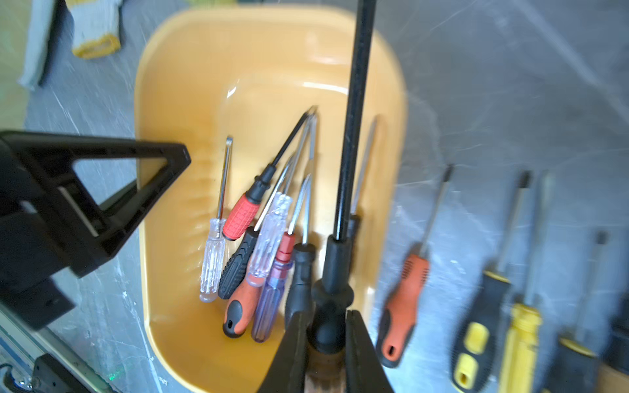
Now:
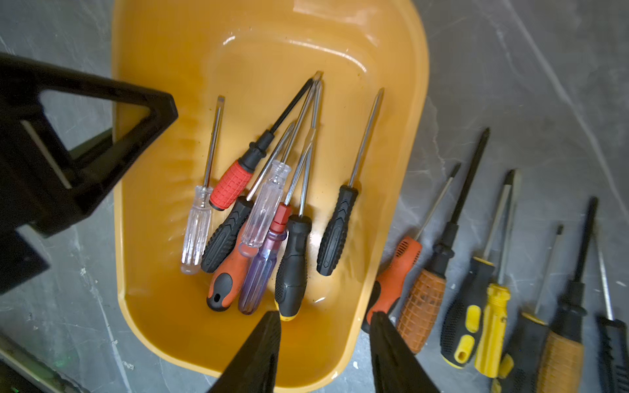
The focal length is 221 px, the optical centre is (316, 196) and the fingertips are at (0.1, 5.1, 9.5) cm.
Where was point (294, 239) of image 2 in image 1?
[299, 268]
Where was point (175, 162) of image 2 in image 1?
[194, 200]
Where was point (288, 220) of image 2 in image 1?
[293, 249]
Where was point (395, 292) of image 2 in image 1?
[408, 318]
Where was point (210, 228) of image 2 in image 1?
[224, 257]
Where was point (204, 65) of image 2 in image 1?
[214, 111]
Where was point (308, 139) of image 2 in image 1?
[307, 169]
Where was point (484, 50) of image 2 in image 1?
[484, 43]
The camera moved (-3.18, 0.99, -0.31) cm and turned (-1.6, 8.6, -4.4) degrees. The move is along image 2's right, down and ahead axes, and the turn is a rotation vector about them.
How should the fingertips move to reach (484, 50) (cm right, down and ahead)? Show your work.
Same point in image 1: (484, 43)
Lens distortion: small
With the camera's turn undone = (484, 43) rotated by (1.6, -8.6, 4.4) degrees = (449, 60)
Shift in x = 449 - 484 = -35 px
Pixels from centre = 449 - 316 = 133 px
Depth = (focal length · move right - pixels from centre · move ahead) / shift = (221 · (-3.18) - 133 · (-0.31)) / (-35) = (-702.78 - (-41.23)) / (-35) = -661.55 / (-35) = 18.9 cm
Right of the camera ≈ 14.4 cm
Down from the camera ≈ -11.7 cm
Offset = (right, down, depth) - fingertips = (14.4, -11.7, 18.9) - (0.1, 5.1, 9.5) = (14.3, -16.8, 9.4) cm
If I closed now, would that point be between the fingertips? no
